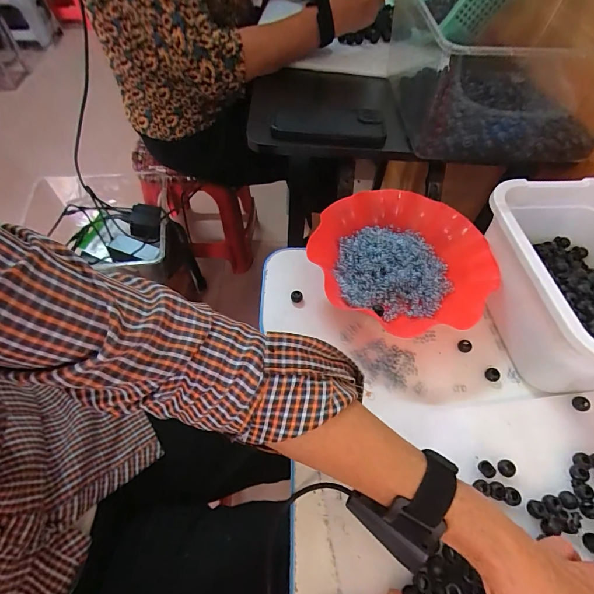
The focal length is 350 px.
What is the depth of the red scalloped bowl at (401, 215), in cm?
46.6
